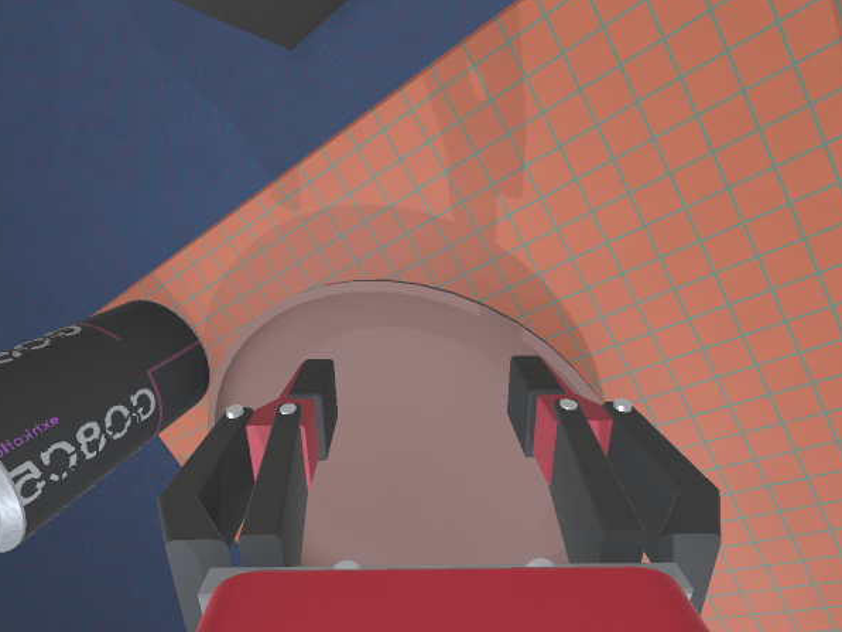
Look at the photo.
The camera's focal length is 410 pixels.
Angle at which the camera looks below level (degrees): 65 degrees
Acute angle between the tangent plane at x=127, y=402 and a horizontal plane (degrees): 90 degrees
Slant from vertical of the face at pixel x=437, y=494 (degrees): 90 degrees
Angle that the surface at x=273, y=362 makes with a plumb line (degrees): 63 degrees
